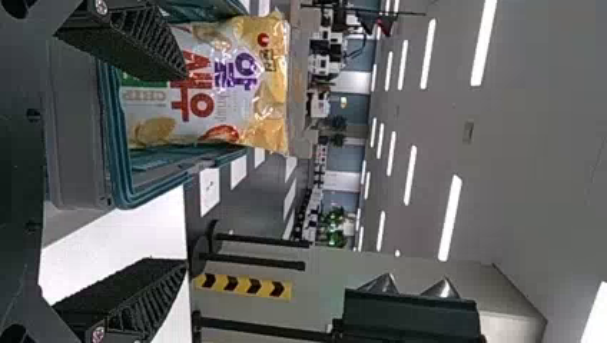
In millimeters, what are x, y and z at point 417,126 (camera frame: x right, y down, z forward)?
(2301, -887, 6280)

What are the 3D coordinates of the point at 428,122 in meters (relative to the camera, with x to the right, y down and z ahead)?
(2.228, -0.857, 5.517)

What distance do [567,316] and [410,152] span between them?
15.838 feet

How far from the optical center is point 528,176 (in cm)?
260.9

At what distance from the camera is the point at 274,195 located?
19.074ft

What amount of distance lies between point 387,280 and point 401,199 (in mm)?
5451

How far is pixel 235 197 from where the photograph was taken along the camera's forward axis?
11.308 ft

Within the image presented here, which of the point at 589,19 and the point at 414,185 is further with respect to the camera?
the point at 414,185

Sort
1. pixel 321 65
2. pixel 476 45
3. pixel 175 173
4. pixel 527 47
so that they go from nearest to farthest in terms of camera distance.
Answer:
pixel 175 173
pixel 527 47
pixel 476 45
pixel 321 65

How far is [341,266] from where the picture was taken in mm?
2858

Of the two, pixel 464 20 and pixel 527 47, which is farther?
pixel 464 20

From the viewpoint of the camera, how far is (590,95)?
205.0cm

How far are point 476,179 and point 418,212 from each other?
219.8 cm

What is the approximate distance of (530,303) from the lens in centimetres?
243.1

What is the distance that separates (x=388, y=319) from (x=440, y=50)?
4.982 meters

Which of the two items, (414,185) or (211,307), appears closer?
(211,307)

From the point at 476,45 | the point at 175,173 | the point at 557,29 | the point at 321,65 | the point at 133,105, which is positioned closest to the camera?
the point at 175,173

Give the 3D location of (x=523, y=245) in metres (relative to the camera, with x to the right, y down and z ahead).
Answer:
(1.855, 0.636, 2.599)

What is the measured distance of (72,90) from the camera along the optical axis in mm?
186

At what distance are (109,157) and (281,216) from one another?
6725 millimetres

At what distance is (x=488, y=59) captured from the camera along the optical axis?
349.2 centimetres

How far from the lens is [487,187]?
328.1 cm

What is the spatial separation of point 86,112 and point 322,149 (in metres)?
11.917
